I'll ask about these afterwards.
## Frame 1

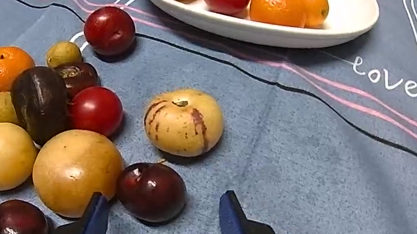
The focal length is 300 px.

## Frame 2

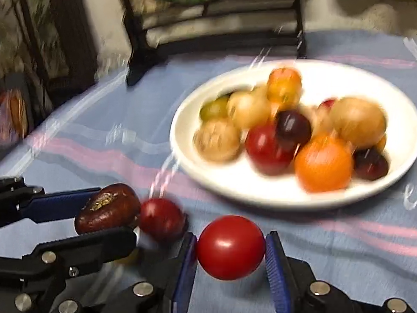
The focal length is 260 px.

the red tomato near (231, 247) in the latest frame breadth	0.032 m
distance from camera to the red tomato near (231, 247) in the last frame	0.111 m
